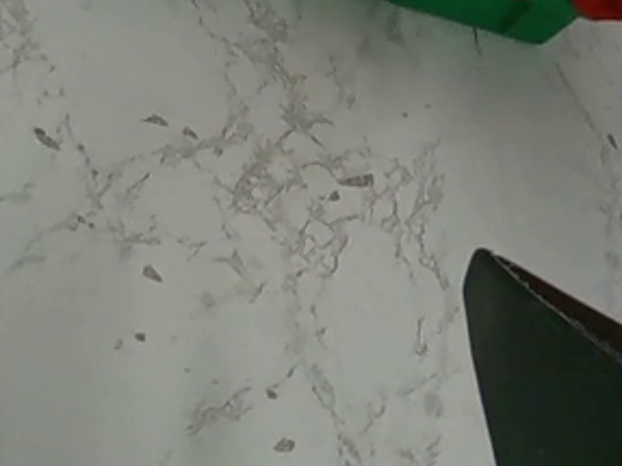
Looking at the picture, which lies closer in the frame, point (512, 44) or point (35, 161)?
point (35, 161)

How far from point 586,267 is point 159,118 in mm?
295

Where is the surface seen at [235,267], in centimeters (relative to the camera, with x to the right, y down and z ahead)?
(-4.0, 1.7, 44.2)

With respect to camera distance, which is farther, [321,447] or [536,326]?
[321,447]

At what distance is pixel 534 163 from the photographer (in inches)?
23.28

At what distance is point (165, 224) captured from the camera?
17.08 inches

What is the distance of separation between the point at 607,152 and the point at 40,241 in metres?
0.422

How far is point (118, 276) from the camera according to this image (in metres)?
0.409

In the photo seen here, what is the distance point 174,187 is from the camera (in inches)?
17.56

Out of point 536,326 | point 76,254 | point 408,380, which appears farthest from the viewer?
point 408,380

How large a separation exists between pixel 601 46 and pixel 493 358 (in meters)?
0.615

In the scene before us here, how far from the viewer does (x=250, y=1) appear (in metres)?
0.533

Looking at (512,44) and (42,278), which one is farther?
(512,44)

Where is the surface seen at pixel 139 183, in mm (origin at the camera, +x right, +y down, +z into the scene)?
(-90, -26, 437)

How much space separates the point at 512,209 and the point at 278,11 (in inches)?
7.75

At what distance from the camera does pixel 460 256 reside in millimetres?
521

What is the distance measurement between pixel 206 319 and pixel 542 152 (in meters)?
0.293

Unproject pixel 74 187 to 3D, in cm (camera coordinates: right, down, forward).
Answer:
(-11.9, -2.3, 41.8)

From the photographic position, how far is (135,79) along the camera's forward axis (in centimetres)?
46.4

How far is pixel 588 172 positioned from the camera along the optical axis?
615mm

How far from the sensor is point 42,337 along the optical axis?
0.378m

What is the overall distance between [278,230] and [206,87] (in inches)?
3.74

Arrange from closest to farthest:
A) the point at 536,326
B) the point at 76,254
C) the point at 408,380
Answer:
1. the point at 536,326
2. the point at 76,254
3. the point at 408,380
